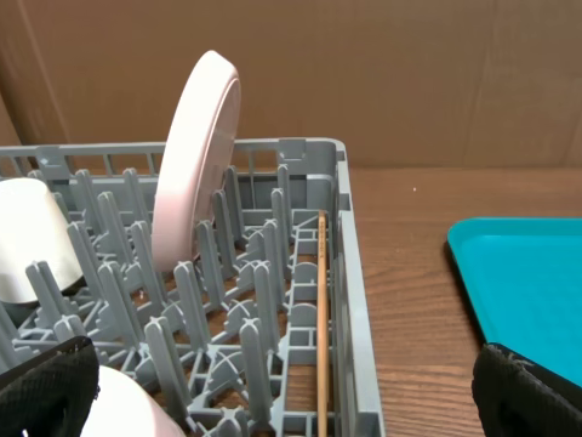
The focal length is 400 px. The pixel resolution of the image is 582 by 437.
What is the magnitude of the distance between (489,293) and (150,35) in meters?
0.549

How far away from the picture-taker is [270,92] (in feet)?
1.902

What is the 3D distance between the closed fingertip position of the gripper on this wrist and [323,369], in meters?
0.175

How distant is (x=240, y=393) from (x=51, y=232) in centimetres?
20.0

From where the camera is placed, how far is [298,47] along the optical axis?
1.774ft

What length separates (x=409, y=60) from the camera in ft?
1.733

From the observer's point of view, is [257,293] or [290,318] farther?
[290,318]

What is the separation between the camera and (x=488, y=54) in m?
0.512

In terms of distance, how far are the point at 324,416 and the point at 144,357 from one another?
0.445ft

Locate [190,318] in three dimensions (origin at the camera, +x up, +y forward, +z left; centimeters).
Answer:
(-7.0, 27.4, 7.0)

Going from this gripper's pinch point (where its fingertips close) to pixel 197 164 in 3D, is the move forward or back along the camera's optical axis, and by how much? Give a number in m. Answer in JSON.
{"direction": "forward", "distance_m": 0.159}

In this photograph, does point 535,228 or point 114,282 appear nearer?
point 114,282

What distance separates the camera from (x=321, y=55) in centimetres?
54.1

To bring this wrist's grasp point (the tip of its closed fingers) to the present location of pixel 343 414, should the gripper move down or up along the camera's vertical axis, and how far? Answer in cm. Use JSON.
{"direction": "down", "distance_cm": 6.3}

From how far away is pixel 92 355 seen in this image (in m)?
0.093

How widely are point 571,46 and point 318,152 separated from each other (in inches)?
14.34

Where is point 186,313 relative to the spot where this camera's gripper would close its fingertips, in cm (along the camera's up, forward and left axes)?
(-3.2, 17.6, 7.1)

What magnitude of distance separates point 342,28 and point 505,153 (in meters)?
0.298

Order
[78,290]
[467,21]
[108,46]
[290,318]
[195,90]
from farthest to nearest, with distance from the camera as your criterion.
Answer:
1. [108,46]
2. [467,21]
3. [78,290]
4. [290,318]
5. [195,90]

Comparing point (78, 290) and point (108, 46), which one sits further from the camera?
point (108, 46)

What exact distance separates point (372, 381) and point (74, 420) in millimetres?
118

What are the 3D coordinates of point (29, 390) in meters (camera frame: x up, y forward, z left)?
(-0.031, 0.070, 0.047)

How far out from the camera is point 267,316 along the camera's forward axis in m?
0.266

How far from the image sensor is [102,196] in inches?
13.90

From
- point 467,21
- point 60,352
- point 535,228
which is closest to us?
point 60,352

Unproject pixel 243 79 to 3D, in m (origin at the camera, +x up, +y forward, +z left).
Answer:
(0.204, 0.577, 0.070)

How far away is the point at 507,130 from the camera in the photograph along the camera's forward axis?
0.562 m
